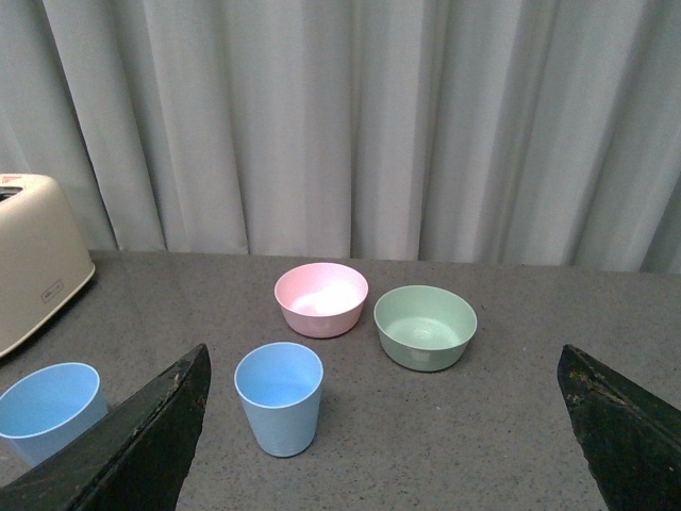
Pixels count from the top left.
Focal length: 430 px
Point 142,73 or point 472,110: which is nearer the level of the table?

point 472,110

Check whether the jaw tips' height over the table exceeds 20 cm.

yep

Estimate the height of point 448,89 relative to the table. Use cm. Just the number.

26

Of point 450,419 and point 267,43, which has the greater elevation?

point 267,43

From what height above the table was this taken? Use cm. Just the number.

35

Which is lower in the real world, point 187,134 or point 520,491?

point 520,491

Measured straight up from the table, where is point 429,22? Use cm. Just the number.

34

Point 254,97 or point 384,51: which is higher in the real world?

point 384,51

